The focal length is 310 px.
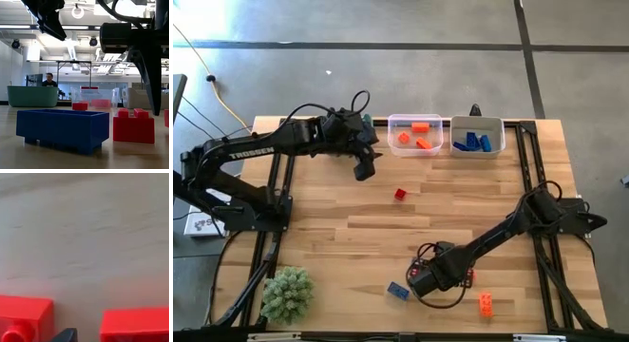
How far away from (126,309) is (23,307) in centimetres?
4.0

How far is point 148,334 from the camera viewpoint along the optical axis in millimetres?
100

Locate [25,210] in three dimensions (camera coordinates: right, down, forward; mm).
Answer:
(-22, -17, 120)

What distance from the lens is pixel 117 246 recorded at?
0.117 metres

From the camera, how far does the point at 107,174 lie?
0.367 ft

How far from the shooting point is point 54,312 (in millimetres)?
128

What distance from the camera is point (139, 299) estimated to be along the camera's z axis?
12.1 cm

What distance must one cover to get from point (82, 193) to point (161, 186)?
0.094 feet

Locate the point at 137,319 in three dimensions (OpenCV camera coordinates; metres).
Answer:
(0.019, 0.023, 0.108)

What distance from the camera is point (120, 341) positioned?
0.329 feet

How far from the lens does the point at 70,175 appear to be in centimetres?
11.4

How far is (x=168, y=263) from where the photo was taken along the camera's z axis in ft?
0.379

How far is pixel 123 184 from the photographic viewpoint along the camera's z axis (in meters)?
0.112

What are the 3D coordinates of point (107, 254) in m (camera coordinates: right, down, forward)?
(0.009, -0.001, 0.119)
